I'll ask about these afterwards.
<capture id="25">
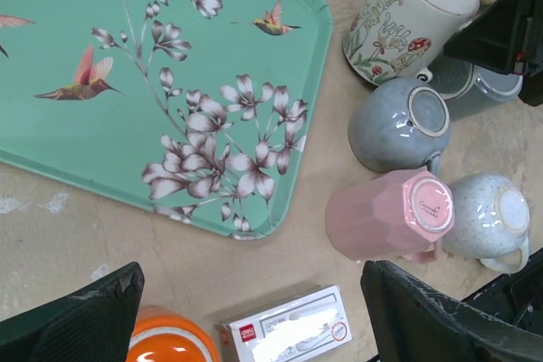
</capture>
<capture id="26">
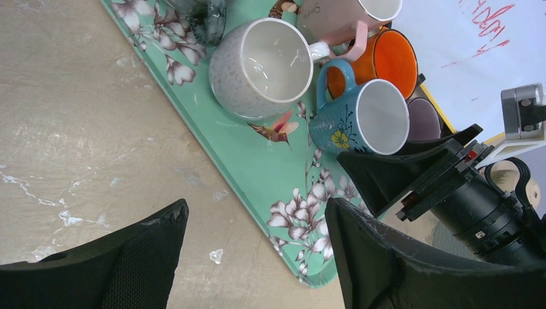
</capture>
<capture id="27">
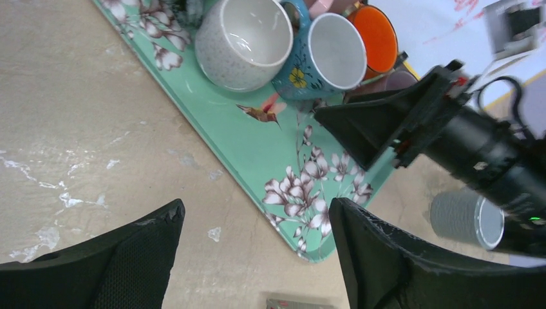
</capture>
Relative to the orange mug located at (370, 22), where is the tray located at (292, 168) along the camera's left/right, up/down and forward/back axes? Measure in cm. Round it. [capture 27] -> 10 cm to the left, then 20 cm down, then 1 cm forward
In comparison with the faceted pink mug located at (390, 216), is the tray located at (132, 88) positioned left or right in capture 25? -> Left
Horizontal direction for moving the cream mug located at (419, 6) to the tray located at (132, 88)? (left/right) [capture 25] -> Left
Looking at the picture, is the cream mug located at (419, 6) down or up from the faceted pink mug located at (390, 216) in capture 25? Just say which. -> Up
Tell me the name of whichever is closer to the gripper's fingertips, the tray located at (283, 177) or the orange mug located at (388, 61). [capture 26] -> The tray
